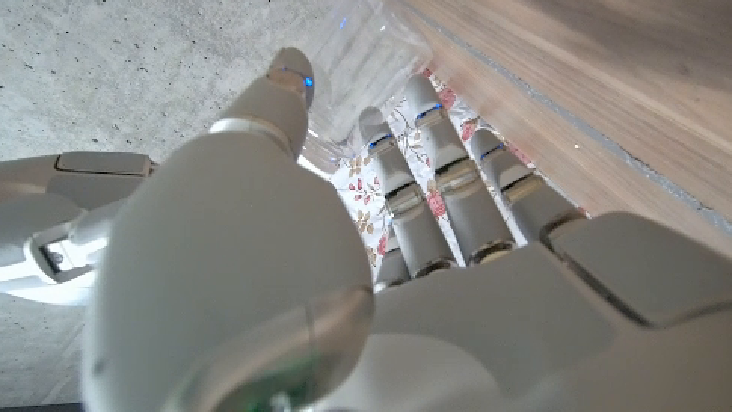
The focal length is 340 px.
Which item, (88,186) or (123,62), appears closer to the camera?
(88,186)

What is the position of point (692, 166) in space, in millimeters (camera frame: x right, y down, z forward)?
(169, -19, 167)

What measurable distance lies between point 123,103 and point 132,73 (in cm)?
6.4

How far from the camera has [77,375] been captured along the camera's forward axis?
1.125 meters

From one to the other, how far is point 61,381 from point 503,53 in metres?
1.493

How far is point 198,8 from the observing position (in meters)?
0.623

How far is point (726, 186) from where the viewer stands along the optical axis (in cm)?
15.5

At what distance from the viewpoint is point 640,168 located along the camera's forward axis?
8.52 inches

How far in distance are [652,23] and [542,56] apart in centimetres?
10.3

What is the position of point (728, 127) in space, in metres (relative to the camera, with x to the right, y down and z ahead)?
(0.144, -0.029, 0.127)

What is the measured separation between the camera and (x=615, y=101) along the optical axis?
0.183m

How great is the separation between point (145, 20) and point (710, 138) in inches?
30.24

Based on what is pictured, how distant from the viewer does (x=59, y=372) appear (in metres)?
1.082

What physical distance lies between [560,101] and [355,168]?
0.565m

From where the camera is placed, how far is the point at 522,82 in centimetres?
28.6

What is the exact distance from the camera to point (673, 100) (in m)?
0.142

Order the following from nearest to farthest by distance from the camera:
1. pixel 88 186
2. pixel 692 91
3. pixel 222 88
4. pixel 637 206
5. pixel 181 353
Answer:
1. pixel 181 353
2. pixel 692 91
3. pixel 88 186
4. pixel 637 206
5. pixel 222 88

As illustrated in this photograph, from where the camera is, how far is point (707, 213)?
0.190 meters

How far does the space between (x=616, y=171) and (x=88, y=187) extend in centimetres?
36.0

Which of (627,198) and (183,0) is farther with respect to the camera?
(183,0)

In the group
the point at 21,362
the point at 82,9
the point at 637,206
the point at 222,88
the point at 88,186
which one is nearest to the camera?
the point at 88,186

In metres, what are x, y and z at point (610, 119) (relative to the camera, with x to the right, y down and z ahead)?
(0.154, -0.050, 0.204)

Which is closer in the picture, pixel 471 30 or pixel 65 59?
pixel 471 30
